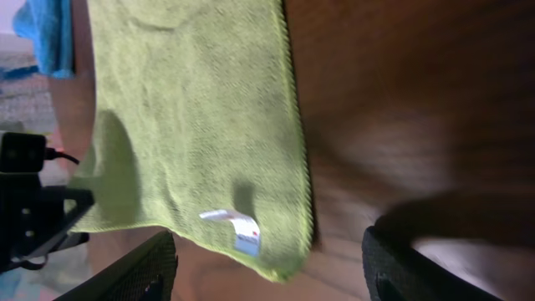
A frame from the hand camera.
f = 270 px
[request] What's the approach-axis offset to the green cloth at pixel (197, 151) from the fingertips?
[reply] 8.1cm
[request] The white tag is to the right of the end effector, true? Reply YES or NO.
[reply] NO
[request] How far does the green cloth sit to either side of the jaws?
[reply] 4.2cm left
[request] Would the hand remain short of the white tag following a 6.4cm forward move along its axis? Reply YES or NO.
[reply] NO
